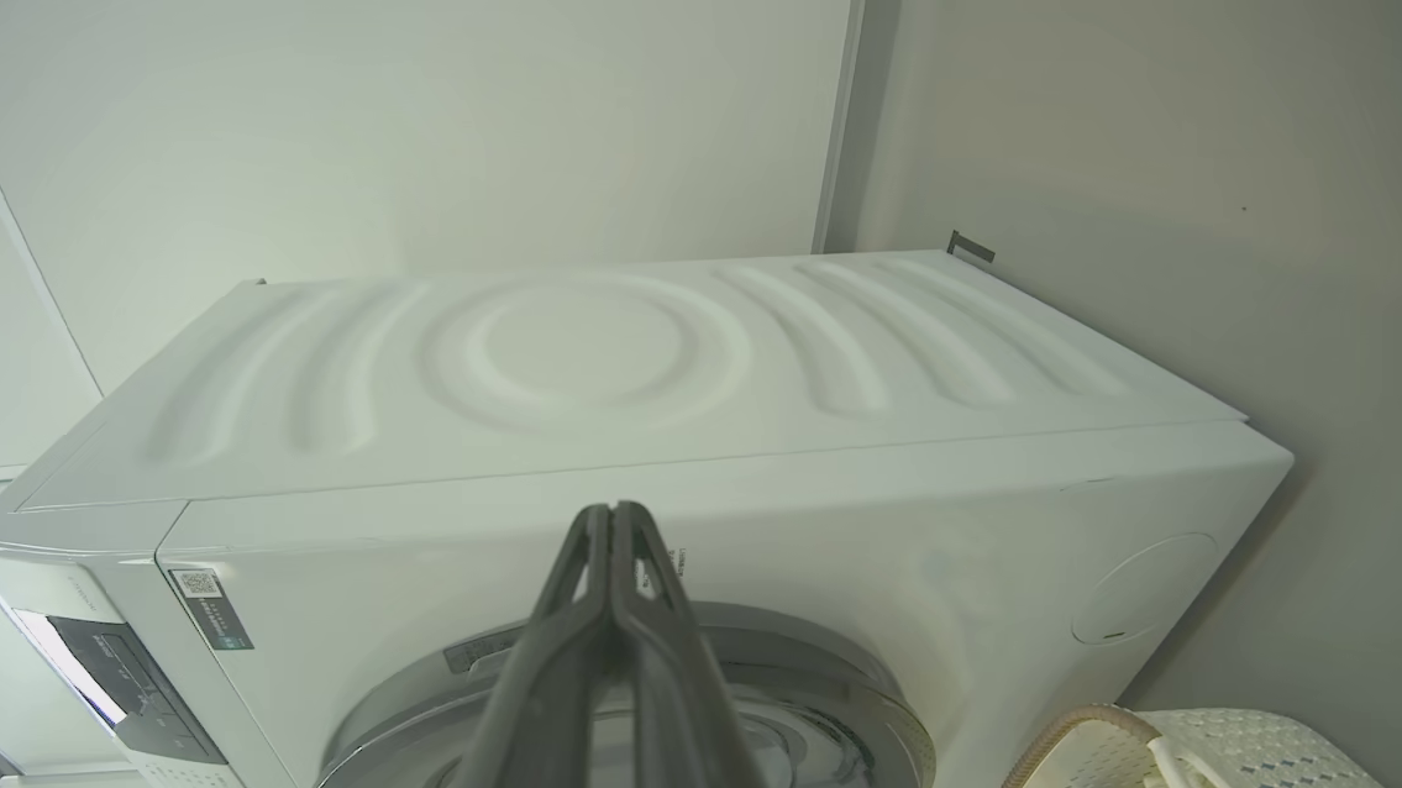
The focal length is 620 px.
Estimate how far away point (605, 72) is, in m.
0.757
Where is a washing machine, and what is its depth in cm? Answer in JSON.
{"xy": [951, 495], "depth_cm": 33.7}
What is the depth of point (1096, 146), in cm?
54.5
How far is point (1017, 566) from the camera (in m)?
0.378
